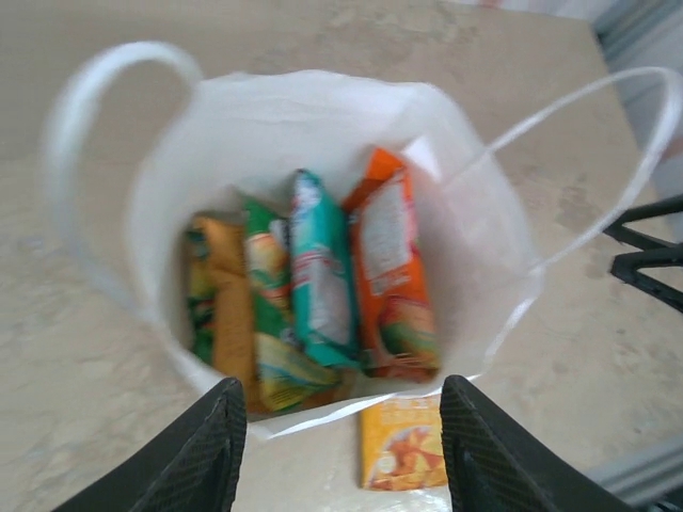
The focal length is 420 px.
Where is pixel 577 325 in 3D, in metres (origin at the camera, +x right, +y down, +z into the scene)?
(0.329, 0.099, 0.563)

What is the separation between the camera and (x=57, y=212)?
1.294 feet

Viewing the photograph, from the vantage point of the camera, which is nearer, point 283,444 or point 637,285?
point 637,285

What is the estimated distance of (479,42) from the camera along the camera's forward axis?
659mm

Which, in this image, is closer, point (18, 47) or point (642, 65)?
point (18, 47)

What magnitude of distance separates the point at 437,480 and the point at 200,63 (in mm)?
536

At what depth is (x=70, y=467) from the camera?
1.133ft

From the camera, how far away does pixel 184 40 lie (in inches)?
19.32

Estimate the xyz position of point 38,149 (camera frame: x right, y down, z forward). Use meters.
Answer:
(-0.294, -0.102, 0.406)

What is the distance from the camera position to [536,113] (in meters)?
0.652

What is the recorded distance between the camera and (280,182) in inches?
13.71

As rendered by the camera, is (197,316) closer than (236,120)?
No

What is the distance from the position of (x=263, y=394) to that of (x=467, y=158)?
0.676ft

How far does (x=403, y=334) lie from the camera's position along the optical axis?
29.0 cm

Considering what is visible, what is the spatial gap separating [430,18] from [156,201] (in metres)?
0.589

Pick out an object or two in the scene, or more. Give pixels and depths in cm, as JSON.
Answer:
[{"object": "bag", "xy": [267, 117], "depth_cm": 25.7}]

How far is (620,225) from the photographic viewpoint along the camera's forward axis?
319 mm

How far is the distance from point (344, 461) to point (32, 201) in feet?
1.296
